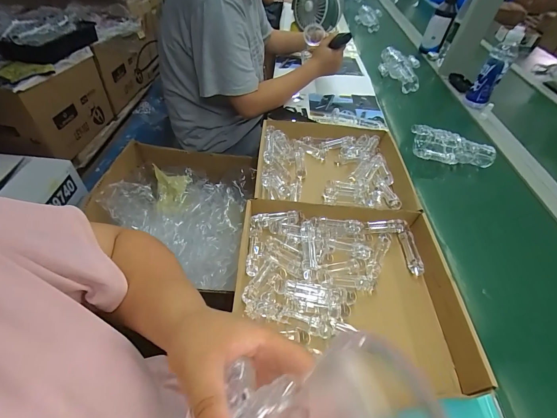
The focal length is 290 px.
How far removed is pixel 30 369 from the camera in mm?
182

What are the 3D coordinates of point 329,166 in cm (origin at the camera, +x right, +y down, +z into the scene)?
(12.0, -10.0, 68.4)

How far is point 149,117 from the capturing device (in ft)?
6.919

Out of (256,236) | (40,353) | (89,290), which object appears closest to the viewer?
(40,353)

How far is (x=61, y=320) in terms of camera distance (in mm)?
210

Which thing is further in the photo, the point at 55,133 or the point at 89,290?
the point at 55,133

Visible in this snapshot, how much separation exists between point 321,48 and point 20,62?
1.488 m

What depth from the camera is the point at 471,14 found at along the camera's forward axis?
1.003 metres

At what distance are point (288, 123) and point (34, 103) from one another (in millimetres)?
1399

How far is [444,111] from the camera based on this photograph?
39.15 inches

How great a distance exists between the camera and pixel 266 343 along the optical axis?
19.7 cm

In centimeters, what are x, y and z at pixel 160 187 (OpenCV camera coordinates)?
(-30.6, -5.7, 74.4)

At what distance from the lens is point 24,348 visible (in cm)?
18.4

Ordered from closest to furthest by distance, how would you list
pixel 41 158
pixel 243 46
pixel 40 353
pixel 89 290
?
1. pixel 40 353
2. pixel 89 290
3. pixel 243 46
4. pixel 41 158

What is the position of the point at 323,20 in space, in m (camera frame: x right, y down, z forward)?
(0.202, -0.849, 1.275)

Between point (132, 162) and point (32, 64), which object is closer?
point (132, 162)

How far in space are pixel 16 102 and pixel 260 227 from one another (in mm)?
1472

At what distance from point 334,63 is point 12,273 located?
2.892 ft

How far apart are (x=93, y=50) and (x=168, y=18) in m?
1.270

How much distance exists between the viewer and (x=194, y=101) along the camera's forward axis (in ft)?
2.878

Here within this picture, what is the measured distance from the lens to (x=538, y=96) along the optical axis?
1200mm

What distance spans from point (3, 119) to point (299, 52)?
136.8 centimetres

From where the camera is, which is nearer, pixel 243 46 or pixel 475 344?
pixel 475 344
